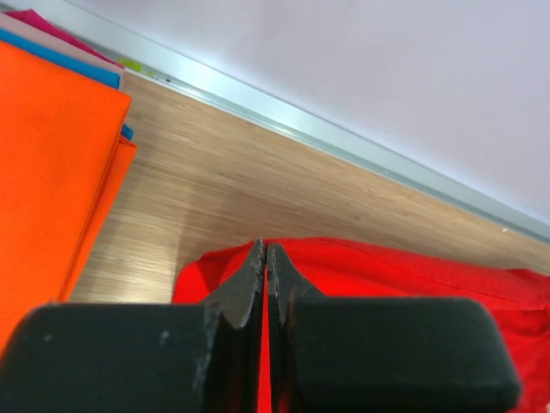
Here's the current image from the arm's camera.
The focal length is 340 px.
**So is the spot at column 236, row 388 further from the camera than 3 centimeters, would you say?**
Yes

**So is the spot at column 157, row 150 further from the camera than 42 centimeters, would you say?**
No

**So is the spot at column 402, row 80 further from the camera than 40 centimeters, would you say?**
No

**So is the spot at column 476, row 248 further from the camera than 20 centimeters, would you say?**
Yes

